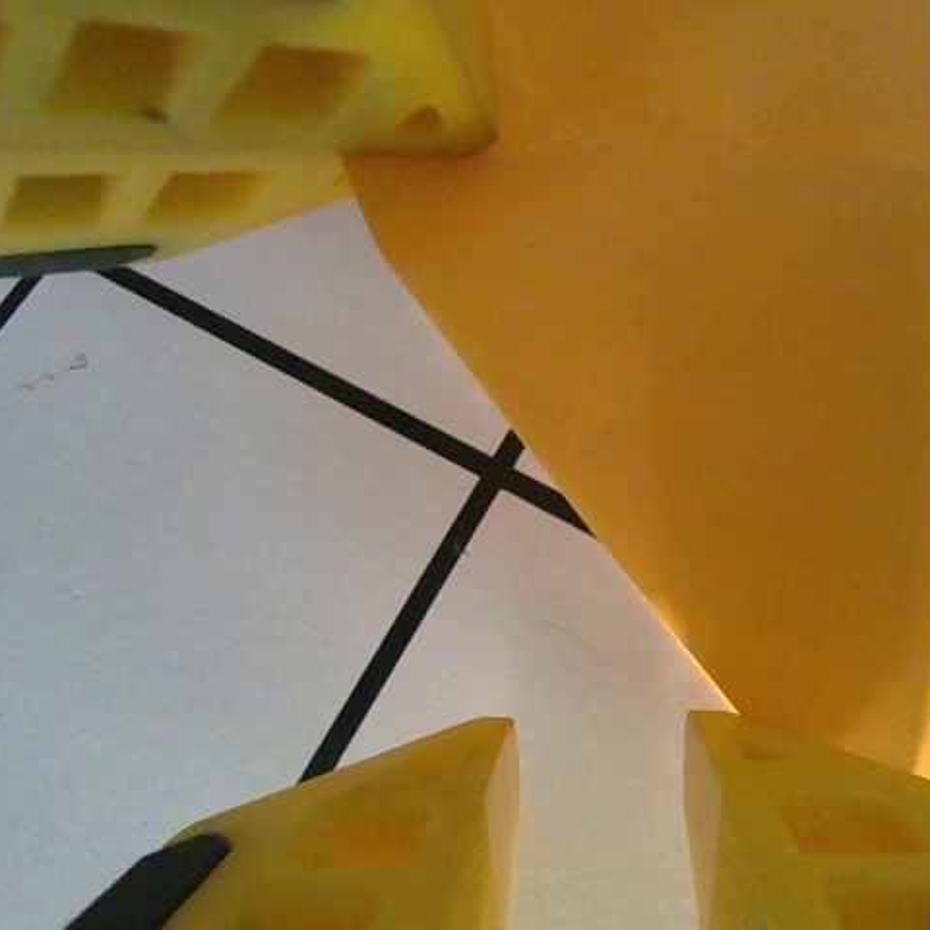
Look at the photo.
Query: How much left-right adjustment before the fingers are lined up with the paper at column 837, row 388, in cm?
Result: 3.8 cm right
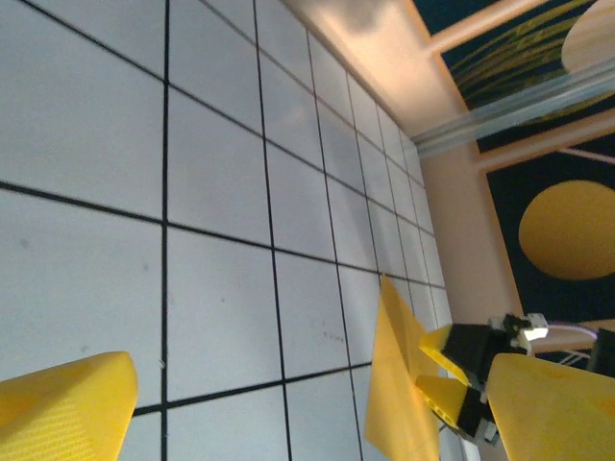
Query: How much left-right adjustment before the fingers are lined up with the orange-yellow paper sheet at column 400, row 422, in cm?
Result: 10.0 cm right
